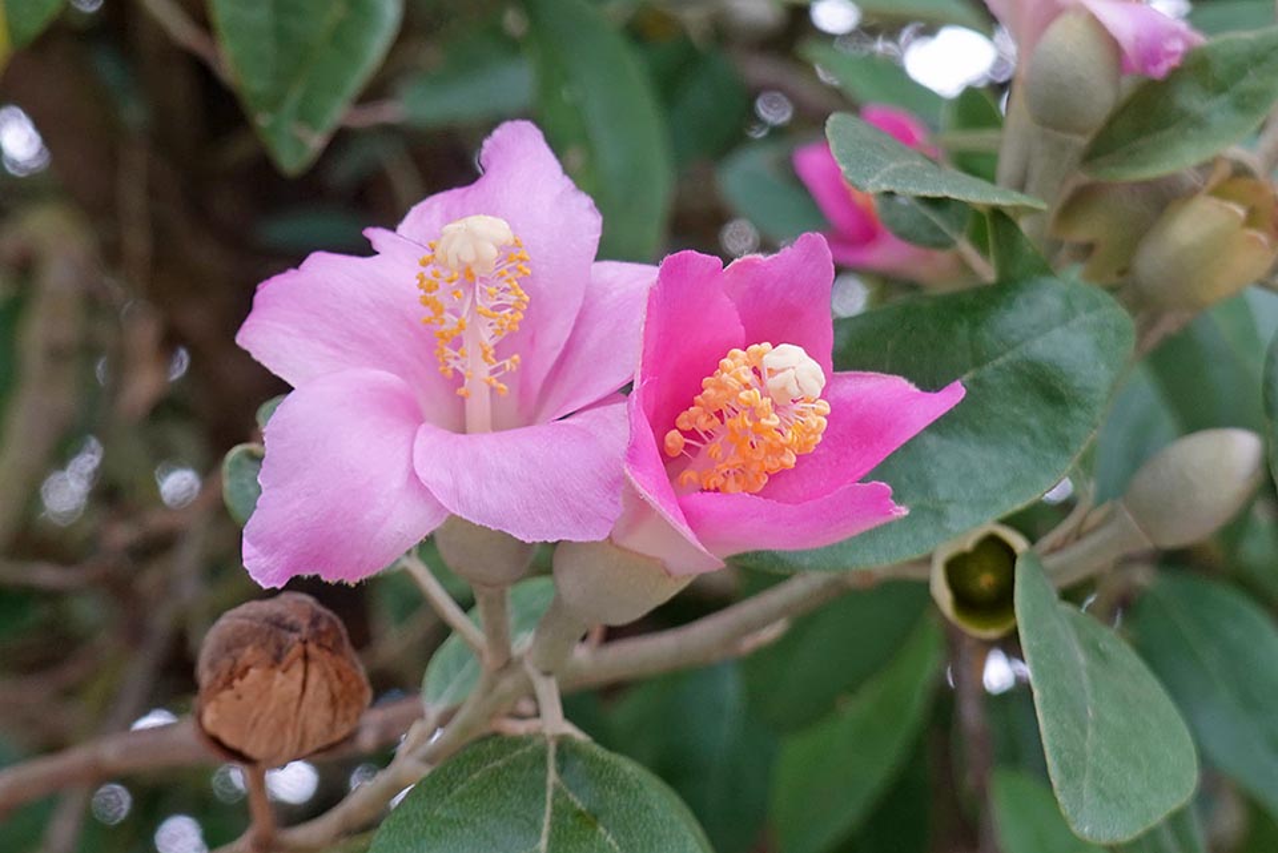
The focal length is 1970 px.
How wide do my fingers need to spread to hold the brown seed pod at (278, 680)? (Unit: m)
0.020
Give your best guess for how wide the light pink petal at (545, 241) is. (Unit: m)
0.023
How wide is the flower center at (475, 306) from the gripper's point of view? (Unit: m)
0.012
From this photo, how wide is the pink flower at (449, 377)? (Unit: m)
0.056
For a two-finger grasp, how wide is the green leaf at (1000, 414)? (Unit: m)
0.030
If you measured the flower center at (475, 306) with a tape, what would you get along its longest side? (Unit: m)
0.025
